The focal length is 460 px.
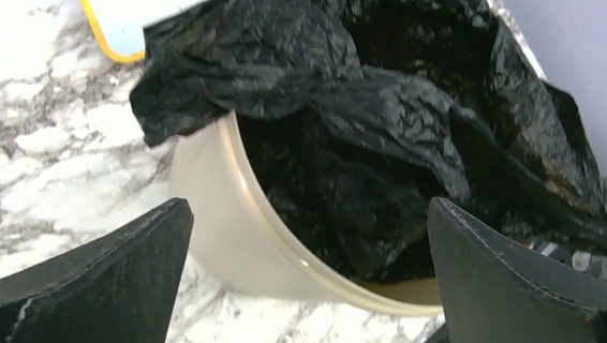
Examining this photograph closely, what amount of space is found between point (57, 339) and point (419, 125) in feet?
0.569

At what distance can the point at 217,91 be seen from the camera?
0.737 feet

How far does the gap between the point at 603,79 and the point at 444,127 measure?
2.231ft

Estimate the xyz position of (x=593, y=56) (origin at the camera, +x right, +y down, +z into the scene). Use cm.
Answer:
(48.1, -19.0, 72.7)

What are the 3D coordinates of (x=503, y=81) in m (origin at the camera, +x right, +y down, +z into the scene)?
(0.139, -0.062, 0.310)

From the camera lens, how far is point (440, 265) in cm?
13.0

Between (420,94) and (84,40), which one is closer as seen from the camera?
(420,94)

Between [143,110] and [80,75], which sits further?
[80,75]

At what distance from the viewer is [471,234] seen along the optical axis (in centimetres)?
10.7

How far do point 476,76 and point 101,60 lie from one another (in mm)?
345

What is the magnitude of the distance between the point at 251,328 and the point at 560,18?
0.695 meters

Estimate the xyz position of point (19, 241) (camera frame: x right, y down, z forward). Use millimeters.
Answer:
(-228, 56, 388)

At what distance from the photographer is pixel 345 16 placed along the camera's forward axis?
0.906ft

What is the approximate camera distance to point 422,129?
215mm

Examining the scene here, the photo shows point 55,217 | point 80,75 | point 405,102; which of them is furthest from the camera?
point 80,75

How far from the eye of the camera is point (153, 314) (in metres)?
0.120

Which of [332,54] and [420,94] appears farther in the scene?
[332,54]

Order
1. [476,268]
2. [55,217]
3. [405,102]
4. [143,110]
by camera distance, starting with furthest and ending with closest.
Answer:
[55,217] → [143,110] → [405,102] → [476,268]

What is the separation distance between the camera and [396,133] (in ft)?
0.686

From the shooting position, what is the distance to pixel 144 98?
0.259 meters

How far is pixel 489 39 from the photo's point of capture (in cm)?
31.6

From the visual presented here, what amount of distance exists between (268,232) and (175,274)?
94 millimetres

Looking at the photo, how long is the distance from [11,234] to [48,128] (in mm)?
94
